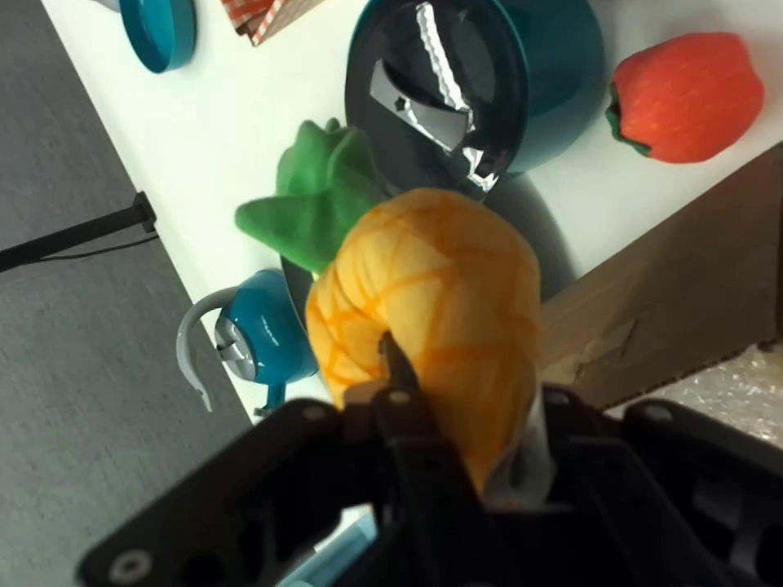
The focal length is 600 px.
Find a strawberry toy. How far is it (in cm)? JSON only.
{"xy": [691, 99], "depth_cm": 24.2}
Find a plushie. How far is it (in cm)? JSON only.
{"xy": [432, 285], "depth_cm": 14.4}
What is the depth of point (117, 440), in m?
1.163
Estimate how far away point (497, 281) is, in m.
0.143
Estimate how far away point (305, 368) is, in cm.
61.0
